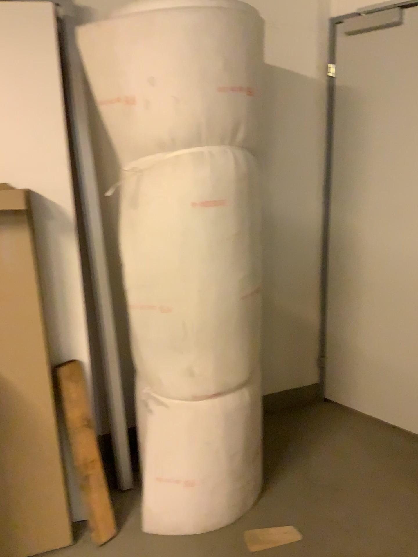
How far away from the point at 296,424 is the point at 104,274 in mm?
1370

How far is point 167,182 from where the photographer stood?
1570 mm

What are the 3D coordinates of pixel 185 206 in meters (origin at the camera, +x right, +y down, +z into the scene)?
(-0.08, -0.22, 1.58)

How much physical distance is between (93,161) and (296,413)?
71.4 inches

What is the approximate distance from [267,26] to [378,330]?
1.63 meters

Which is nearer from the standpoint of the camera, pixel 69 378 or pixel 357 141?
pixel 69 378

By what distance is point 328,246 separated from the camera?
2.58 meters

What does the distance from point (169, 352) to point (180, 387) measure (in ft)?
0.49

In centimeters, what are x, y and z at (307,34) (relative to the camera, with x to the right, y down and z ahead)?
(49, -119, 232)

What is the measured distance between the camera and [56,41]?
183 centimetres

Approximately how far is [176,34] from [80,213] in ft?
2.92

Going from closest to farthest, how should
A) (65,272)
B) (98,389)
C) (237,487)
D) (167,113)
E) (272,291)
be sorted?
(167,113) → (65,272) → (237,487) → (98,389) → (272,291)

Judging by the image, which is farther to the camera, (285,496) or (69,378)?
(285,496)

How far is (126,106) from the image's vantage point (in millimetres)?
1530

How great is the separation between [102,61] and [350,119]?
135 cm

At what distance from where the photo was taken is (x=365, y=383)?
8.52 feet

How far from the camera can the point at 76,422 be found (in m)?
1.84

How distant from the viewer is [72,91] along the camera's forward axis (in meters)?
1.86

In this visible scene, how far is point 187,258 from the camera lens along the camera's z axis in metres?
1.63

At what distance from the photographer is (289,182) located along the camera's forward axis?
2.49 meters

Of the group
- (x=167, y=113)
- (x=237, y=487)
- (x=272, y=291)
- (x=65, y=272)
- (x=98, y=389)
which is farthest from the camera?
(x=272, y=291)

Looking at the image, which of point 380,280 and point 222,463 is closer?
point 222,463

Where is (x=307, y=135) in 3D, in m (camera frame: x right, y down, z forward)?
(0.52, -0.73, 2.47)
